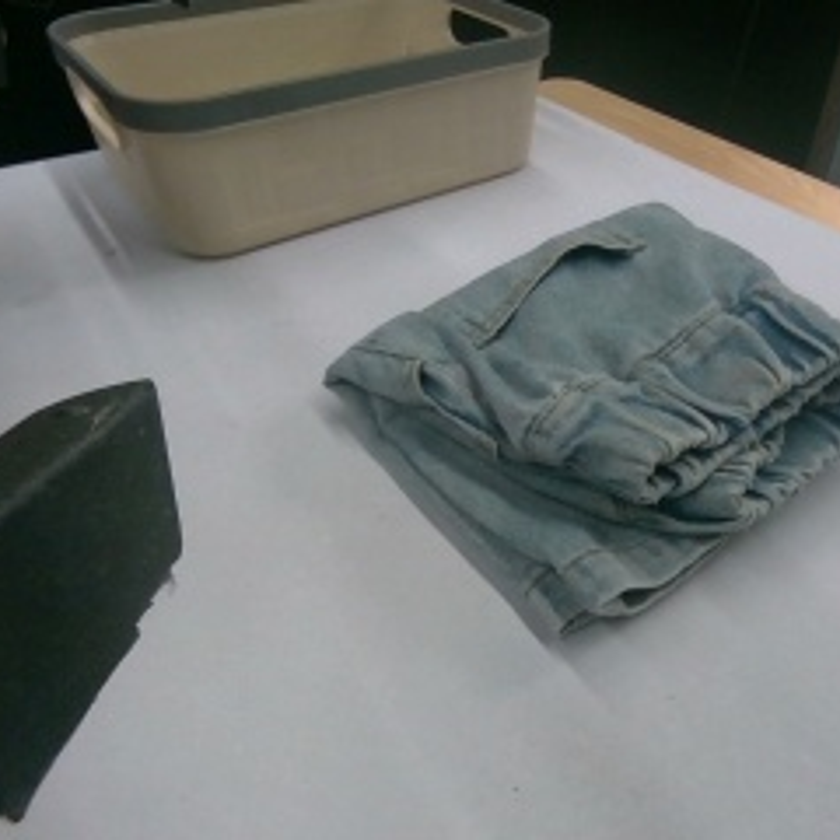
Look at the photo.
Judging by the image, how wide do you think the denim is? Measure in inches.
6.5
Need the farther of the container and the denim from the camera.
container
